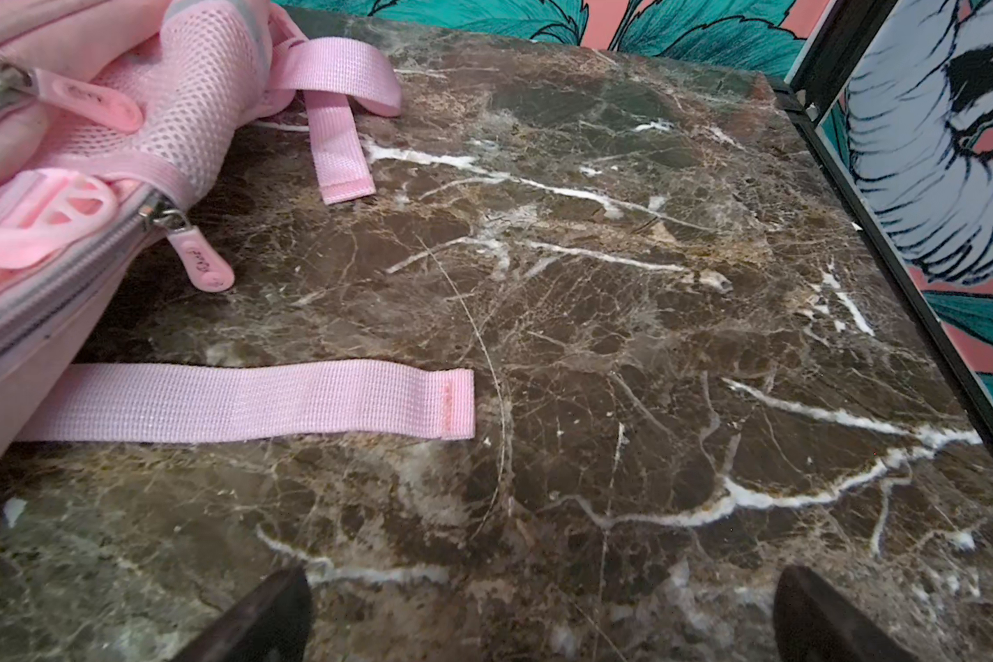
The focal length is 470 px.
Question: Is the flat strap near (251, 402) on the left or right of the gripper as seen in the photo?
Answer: left

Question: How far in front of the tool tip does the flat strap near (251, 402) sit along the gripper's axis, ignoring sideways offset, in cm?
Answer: roughly 7.4 cm

